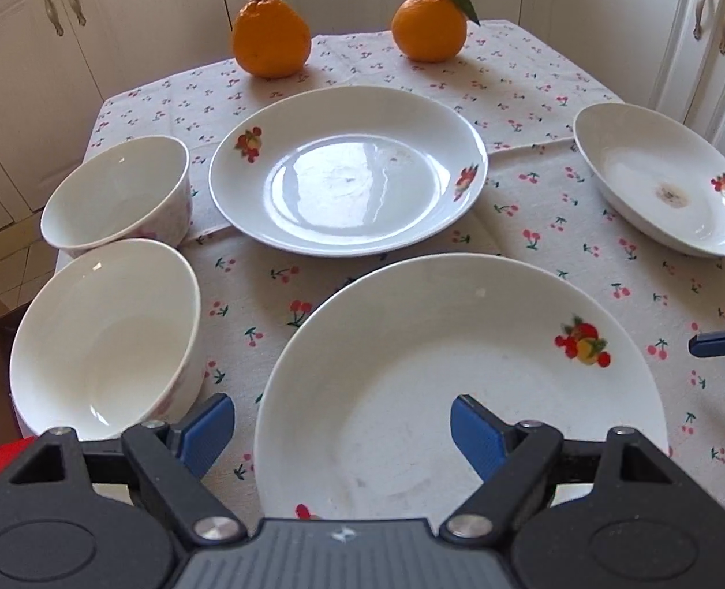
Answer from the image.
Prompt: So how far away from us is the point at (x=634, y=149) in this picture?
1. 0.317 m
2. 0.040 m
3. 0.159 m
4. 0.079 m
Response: 1

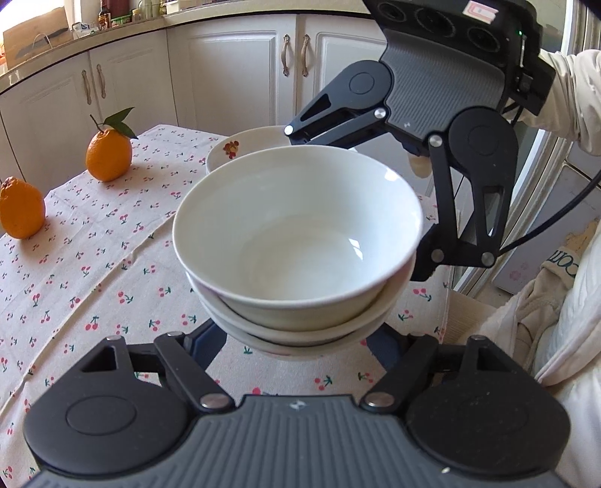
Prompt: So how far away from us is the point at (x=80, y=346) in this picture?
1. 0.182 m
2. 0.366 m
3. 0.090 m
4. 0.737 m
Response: 1

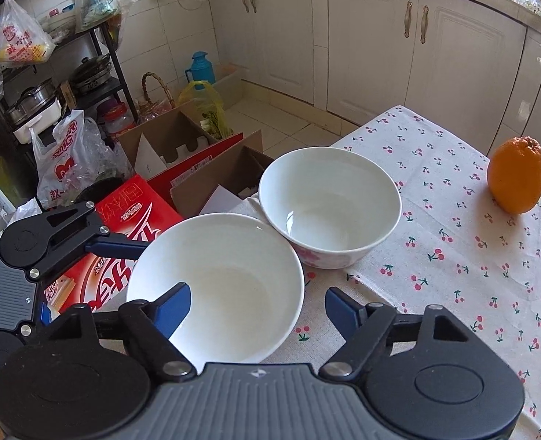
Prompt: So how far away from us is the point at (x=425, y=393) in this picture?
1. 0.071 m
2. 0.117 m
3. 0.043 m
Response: 3

